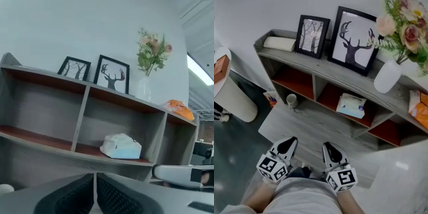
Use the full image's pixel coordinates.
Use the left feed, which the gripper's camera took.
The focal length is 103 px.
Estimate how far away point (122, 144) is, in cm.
34.6
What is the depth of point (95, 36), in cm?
44.1
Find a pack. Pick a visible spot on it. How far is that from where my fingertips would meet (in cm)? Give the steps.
Where the fingertips would meet: pixel (103, 168), depth ≈ 11.0 cm
Pack: pixel (121, 146), depth ≈ 34.2 cm
Ahead = object depth − fingertip depth = 34.2 − 11.0 = 23.2 cm
Right of the fingertips ≈ 7.8 cm
Down from the fingertips ≈ 3.5 cm
Straight-line distance = √(ahead² + right² + down²) = √(23.2² + 7.8² + 3.5²) = 24.7 cm
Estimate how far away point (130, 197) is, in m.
0.060
